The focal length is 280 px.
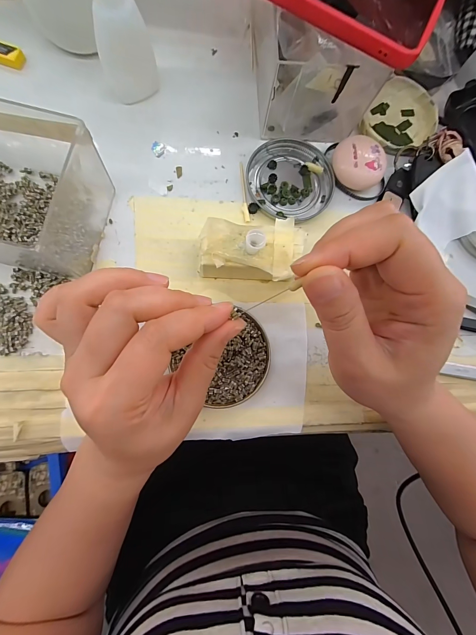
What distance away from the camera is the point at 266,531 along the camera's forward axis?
286mm

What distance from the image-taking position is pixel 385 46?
0.193 metres

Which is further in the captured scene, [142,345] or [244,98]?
[244,98]

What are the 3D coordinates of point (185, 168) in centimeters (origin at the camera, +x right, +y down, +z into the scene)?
(-4.8, -13.4, 25.3)

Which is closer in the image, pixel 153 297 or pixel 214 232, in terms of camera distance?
pixel 153 297

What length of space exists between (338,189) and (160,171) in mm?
165

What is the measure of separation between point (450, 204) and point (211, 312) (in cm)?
26.1

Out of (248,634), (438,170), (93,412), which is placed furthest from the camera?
(438,170)

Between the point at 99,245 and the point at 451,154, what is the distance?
32.2 cm

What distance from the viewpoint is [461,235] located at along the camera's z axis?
0.859 ft

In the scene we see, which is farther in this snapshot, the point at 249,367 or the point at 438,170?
the point at 438,170

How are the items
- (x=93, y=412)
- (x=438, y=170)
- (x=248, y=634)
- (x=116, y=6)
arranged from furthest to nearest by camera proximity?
(x=438, y=170) → (x=116, y=6) → (x=248, y=634) → (x=93, y=412)

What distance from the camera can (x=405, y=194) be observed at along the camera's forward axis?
26.1 cm

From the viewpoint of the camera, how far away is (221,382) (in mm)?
220

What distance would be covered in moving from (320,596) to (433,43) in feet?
1.657

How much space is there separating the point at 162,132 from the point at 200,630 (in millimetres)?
377

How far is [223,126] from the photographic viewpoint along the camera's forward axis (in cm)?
26.4

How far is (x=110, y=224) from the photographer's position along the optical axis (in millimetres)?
238

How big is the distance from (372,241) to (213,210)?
17.1 cm

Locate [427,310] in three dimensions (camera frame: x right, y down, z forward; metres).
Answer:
(0.081, -0.003, 0.120)

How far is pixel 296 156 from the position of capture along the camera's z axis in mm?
267

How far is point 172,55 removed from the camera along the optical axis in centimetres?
26.9

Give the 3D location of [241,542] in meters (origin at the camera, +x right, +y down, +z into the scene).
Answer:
(0.003, 0.218, 0.272)
